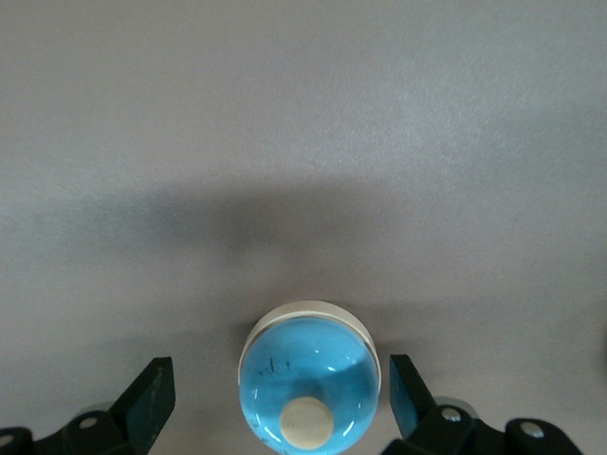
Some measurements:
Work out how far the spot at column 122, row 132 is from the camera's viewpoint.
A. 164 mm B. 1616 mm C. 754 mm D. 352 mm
A
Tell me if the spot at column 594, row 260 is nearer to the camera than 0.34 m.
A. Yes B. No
A
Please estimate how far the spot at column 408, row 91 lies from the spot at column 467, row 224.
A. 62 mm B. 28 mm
A
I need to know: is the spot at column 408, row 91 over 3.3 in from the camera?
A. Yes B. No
A
